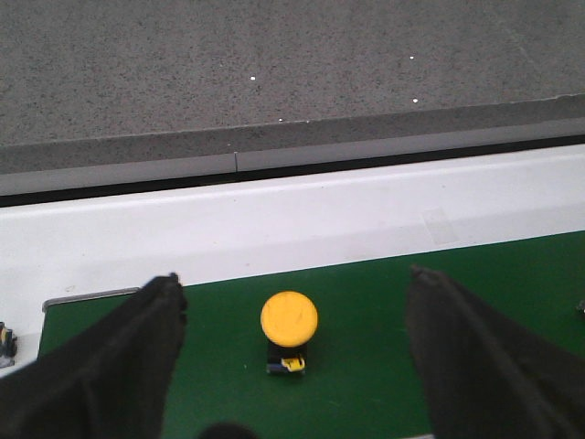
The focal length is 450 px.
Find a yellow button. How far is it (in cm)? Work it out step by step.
Pixel: (289, 319)
Endpoints: (263, 306), (314, 331)
Span in pixels = √((314 - 263)² + (331 - 306)²) = 57 px
Physical span ≈ 3.9 cm
Distance = focal length × physical span / span in pixels = 450 × 3.9 / 57 = 30.8 cm
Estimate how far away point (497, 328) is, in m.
0.081
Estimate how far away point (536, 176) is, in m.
0.572
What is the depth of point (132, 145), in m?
0.477
